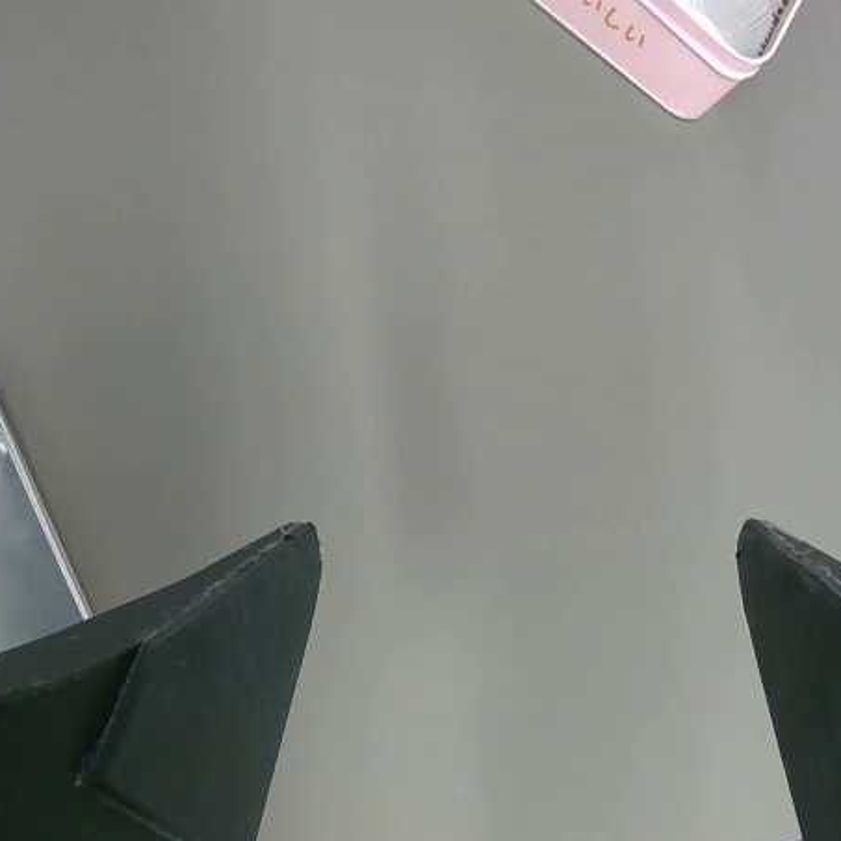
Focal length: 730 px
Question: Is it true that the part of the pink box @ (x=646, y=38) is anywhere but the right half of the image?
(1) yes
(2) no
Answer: (2) no

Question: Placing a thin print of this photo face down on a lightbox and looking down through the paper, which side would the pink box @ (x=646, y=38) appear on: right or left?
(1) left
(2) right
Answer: (1) left

